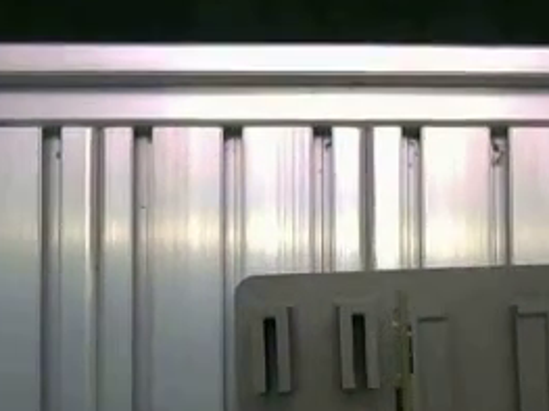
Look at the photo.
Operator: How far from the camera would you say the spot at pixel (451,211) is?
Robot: 14.4 in.
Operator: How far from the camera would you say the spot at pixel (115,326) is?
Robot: 14.5 in.
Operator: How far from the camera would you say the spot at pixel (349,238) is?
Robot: 14.5 in.
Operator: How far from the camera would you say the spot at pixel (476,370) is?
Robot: 13.6 in.
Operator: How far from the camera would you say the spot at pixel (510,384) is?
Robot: 13.5 in.
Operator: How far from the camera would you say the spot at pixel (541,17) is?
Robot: 47.6 in.
